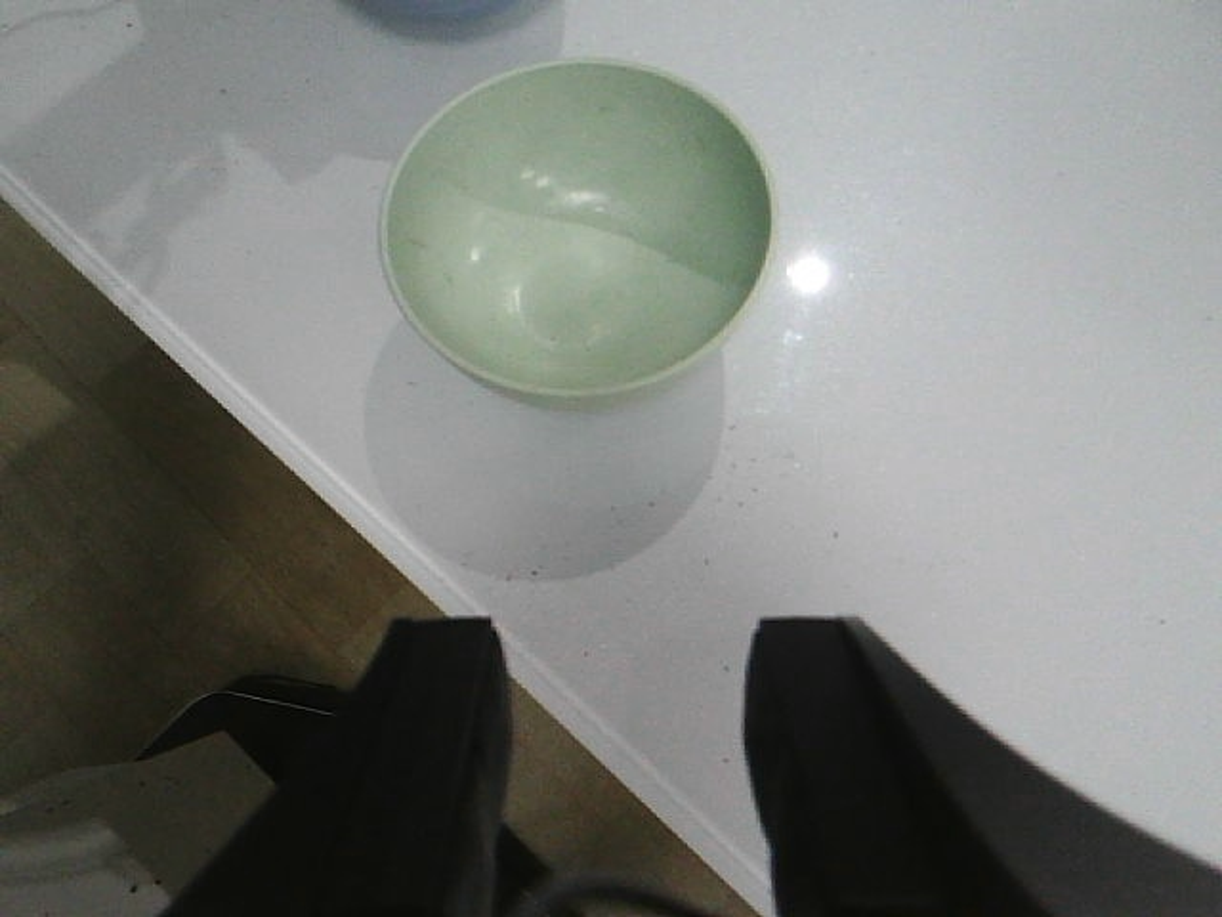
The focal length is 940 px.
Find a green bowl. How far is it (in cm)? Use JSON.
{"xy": [579, 214], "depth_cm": 36.8}
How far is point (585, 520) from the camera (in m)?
0.343
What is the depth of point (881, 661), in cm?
9.7
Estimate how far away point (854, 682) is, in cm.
9.7
